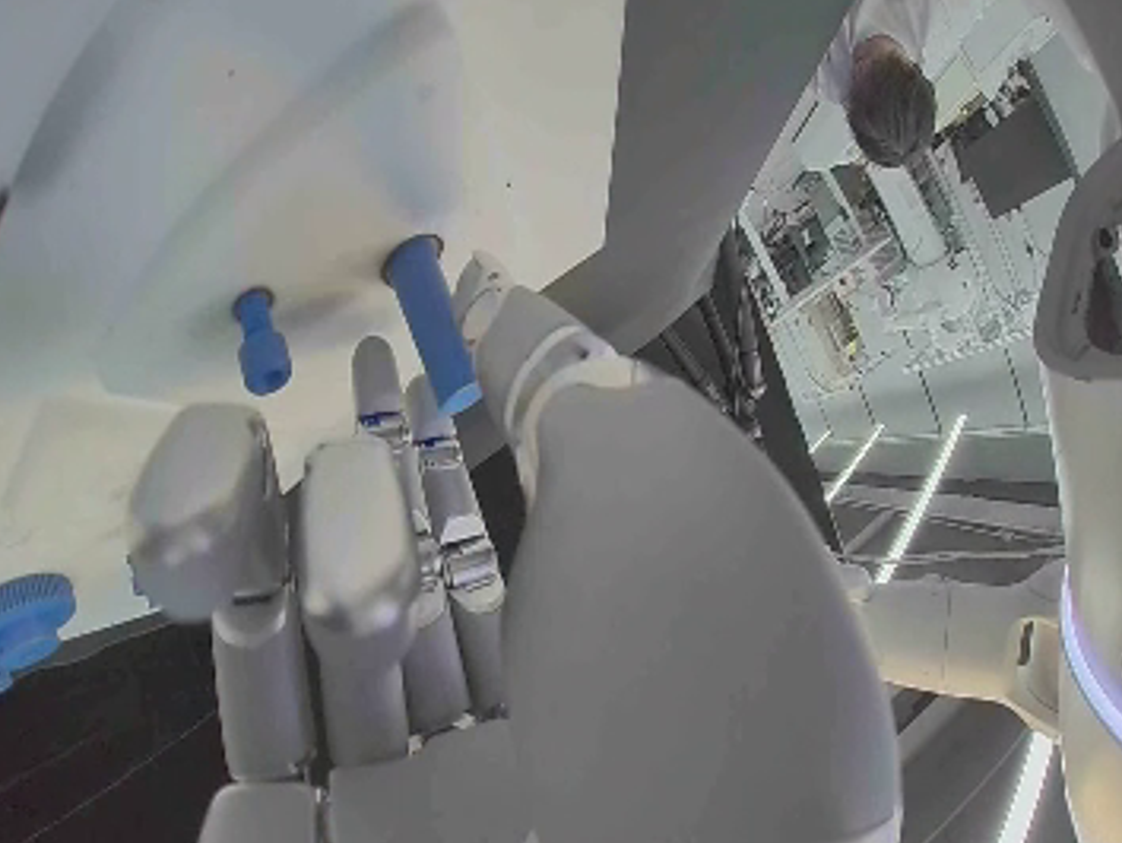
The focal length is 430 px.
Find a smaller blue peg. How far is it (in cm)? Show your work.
Position in the image: (261, 337)
Edges: (250, 289), (271, 395)
Apparent size = sqrt((271 - 250)**2 + (395 - 289)**2) = 108 px
Real size ~ 2.4 cm
Distance = focal length * real size / apparent size = 430 * 2.4 / 108 = 9.6 cm
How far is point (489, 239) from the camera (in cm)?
15.4
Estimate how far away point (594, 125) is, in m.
0.13
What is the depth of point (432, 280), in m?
0.12
